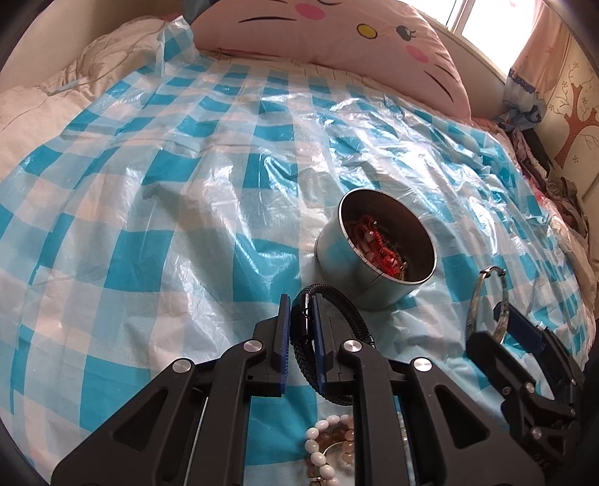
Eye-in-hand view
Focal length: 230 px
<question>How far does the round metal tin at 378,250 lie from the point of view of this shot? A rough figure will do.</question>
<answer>19 centimeters</answer>
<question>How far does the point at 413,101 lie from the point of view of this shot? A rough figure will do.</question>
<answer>61 centimeters</answer>
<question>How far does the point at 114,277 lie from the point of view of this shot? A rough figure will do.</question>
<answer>14 centimeters</answer>
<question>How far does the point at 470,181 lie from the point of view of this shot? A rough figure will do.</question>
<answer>40 centimeters</answer>
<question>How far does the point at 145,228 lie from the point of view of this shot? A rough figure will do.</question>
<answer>17 centimeters</answer>
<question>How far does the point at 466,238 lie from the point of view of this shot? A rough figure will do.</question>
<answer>24 centimeters</answer>
